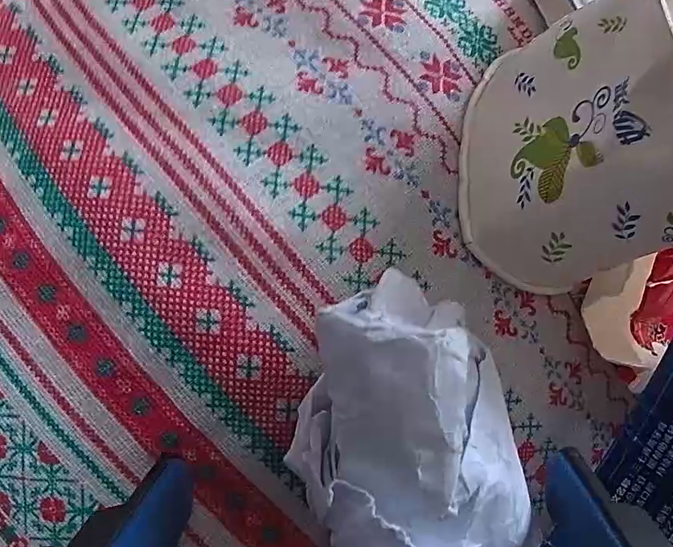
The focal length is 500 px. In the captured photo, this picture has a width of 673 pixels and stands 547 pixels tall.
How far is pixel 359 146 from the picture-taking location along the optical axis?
134 mm

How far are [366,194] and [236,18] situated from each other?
2.62 inches

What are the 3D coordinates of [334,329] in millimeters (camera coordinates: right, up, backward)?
(0, -9, -83)

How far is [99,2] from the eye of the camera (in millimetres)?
120

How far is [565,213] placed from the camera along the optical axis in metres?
0.105

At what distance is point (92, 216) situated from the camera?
11.2 centimetres

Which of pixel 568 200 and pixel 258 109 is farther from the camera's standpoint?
pixel 258 109

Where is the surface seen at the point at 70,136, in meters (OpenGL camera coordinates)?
(-0.070, 0.038, -0.114)

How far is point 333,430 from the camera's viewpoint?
8.6 centimetres

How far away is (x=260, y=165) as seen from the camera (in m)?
0.126

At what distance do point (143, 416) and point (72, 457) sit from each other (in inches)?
0.86

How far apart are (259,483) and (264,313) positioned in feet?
0.139

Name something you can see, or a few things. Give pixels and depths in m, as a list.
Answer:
- patterned tablecloth (58, 198): 0.111 m
- printed cloth bag (605, 133): 0.088 m
- crumpled pale-blue paper wad (420, 479): 0.075 m

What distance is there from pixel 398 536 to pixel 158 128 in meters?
0.110

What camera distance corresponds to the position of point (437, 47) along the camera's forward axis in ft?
0.476

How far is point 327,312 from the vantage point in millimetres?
84

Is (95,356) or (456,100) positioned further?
(456,100)

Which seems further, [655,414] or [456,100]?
[456,100]
